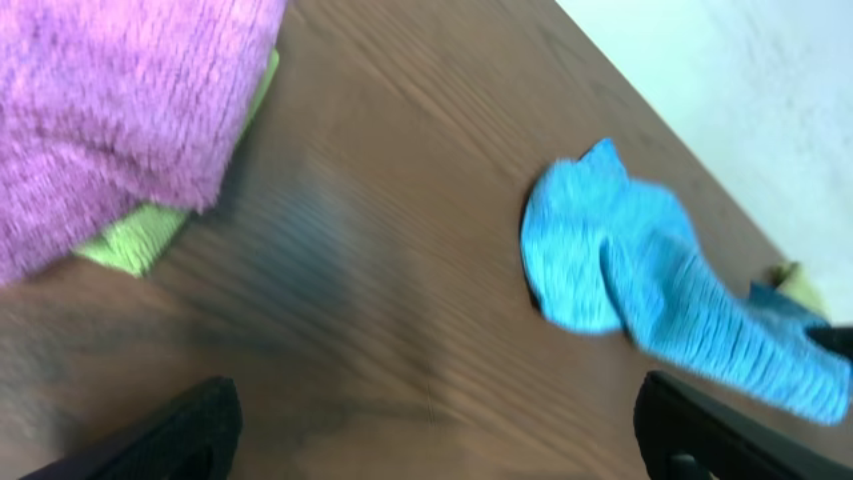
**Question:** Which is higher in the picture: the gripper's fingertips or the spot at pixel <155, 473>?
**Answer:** the gripper's fingertips

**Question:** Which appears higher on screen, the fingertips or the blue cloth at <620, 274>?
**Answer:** the blue cloth at <620, 274>

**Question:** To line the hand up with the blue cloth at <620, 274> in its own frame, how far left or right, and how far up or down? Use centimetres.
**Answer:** right 14.6 cm and down 9.6 cm

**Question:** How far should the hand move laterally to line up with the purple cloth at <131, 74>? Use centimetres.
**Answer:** left 8.5 cm

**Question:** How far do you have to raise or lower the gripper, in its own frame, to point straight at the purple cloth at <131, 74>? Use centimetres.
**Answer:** up 6.1 cm

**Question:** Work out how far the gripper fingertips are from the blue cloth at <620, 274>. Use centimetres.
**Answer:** ~27.7 cm

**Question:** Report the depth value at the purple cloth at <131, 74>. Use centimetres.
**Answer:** ~12.3 cm

